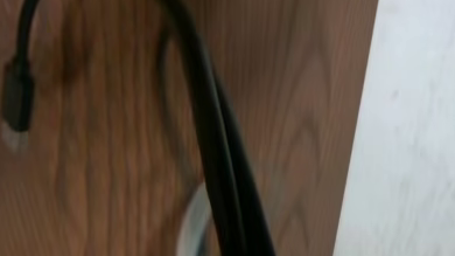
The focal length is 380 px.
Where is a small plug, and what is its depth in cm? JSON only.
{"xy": [18, 98], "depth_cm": 21.7}
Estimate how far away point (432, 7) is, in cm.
37.9
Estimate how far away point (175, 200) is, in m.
0.329
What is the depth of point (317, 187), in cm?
48.3
